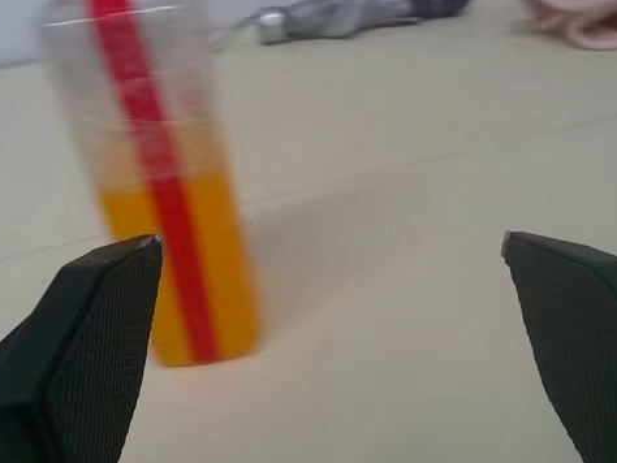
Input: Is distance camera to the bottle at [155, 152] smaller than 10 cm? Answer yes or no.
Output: no
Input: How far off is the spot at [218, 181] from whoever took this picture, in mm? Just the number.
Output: 168
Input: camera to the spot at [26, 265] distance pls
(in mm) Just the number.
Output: 259
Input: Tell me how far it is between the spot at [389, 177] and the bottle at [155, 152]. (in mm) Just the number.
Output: 172
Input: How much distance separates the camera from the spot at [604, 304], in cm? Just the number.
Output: 7.4
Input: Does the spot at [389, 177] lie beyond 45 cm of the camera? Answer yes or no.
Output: no
